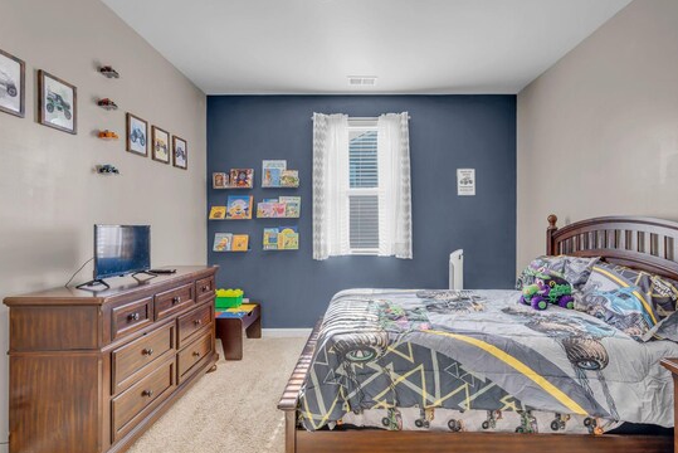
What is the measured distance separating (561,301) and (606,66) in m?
1.77

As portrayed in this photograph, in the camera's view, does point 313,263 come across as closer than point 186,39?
No

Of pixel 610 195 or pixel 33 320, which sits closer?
pixel 33 320

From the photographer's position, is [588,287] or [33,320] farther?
[588,287]

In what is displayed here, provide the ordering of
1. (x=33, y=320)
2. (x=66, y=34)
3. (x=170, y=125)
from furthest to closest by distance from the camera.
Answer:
(x=170, y=125) > (x=66, y=34) > (x=33, y=320)

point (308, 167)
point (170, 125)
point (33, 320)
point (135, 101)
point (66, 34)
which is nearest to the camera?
point (33, 320)

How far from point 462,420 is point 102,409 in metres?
1.76

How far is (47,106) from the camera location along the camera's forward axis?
2131 mm

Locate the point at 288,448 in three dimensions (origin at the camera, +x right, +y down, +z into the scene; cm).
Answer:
(-24, 106, 181)

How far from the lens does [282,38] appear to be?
9.77 ft

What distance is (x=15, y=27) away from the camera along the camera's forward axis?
1958mm

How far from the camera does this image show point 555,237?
326cm

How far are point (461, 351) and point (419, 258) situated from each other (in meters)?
2.43

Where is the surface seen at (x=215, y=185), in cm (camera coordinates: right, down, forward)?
(-137, -46, 426)

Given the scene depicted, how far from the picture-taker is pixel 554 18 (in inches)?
104

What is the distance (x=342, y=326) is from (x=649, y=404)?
1.51 metres

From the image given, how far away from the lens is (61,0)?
7.40 feet

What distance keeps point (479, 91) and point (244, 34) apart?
253 centimetres

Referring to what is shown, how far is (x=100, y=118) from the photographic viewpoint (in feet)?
8.55

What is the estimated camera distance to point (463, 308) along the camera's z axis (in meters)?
2.50

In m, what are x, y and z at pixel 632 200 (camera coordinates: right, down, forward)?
(1.99, -0.18, 2.47)

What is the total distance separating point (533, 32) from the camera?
9.32 ft

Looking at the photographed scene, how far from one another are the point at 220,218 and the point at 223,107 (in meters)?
1.25
